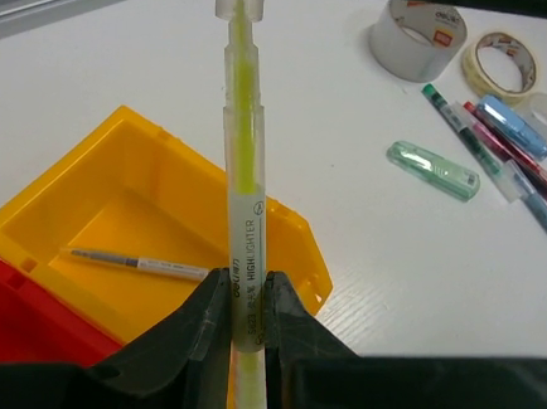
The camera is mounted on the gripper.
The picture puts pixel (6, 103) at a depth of 37.9 cm.
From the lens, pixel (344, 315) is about 36.0 cm away.
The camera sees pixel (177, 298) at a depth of 33.1 cm.
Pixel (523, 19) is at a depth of 59.9 cm.
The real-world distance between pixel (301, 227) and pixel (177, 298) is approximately 10.2 cm.
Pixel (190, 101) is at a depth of 42.1 cm.
